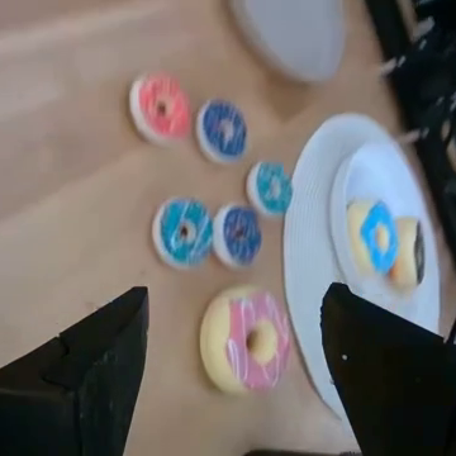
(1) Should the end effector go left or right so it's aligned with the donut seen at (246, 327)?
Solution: Right
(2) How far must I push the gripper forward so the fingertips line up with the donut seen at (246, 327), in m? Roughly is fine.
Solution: 0.17 m
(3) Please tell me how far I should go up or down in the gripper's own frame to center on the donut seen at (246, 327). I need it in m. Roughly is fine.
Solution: 0.12 m down
